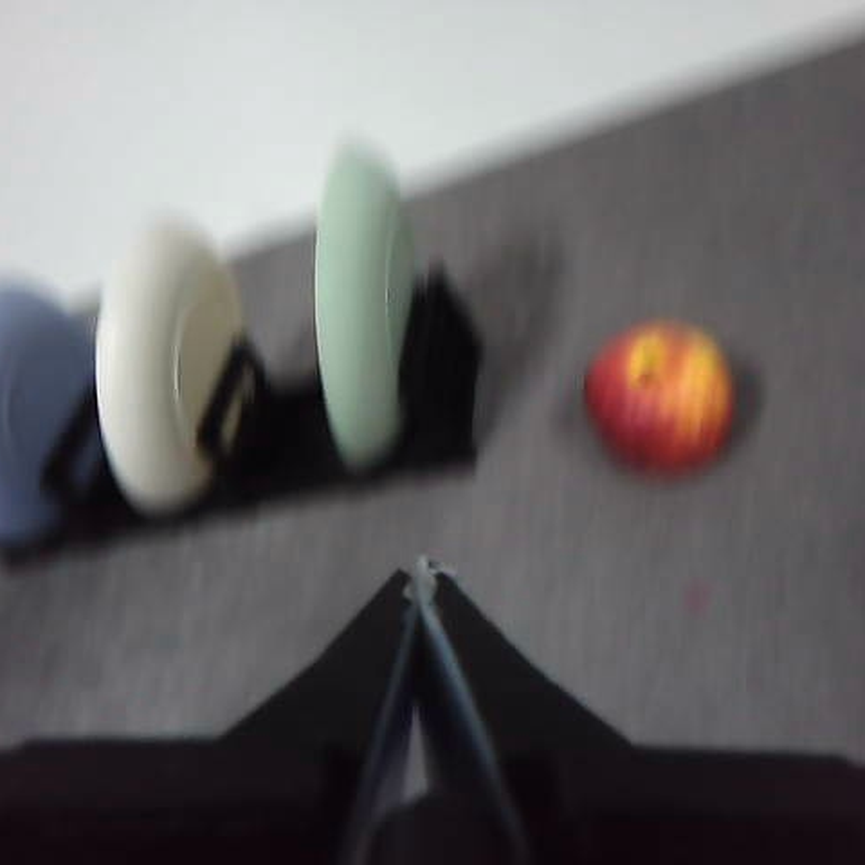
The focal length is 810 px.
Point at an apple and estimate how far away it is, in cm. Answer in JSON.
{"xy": [656, 388], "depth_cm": 39.9}
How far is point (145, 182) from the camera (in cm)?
85.1
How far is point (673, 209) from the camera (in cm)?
58.5
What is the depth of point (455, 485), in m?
0.50
